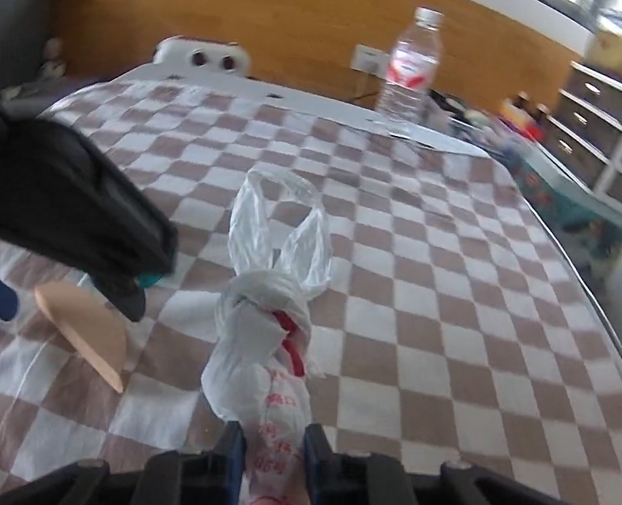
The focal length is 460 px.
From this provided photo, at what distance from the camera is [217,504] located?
87 millimetres

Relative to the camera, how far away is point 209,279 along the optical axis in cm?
30.7

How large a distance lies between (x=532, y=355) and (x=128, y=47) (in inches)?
56.76

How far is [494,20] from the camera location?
4.103 feet

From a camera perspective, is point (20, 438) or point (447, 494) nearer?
point (447, 494)

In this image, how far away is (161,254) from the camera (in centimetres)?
15.7

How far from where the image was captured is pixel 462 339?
0.329 m

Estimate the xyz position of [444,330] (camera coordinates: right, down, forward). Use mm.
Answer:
(101, 56, 332)

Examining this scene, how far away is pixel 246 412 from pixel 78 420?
0.118 meters

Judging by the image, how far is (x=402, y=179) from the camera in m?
0.559

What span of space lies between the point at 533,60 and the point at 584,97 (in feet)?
1.239

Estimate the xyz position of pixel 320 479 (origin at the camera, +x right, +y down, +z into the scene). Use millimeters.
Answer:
(3, 48, 90)

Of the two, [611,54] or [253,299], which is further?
[611,54]

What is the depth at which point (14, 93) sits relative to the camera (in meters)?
1.101

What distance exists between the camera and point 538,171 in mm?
1045

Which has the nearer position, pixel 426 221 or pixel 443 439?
pixel 443 439

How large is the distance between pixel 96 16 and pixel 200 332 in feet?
4.664

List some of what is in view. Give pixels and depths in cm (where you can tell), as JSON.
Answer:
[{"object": "clear water bottle", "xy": [410, 63]}, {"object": "knotted white plastic bag", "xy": [261, 348], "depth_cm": 14.0}]
